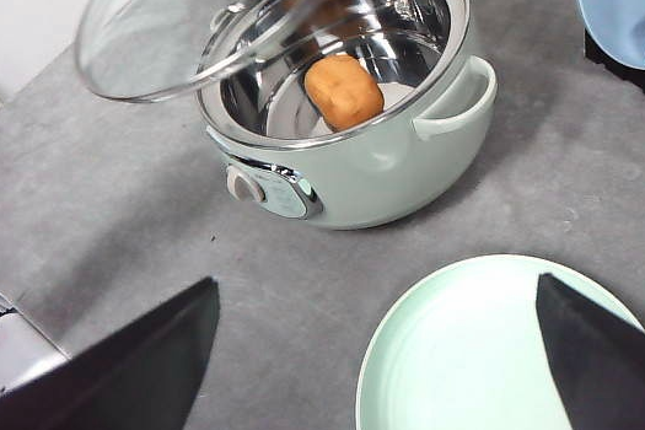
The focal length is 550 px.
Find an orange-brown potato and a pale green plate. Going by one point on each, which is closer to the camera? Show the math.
Orange-brown potato: pixel (344, 91), depth ~ 46.6 cm
Pale green plate: pixel (456, 382), depth ~ 38.9 cm
Comparison: 38.9 < 46.6
Closer to the camera: pale green plate
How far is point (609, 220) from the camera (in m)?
0.44
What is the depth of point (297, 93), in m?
0.53
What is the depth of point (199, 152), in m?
0.62
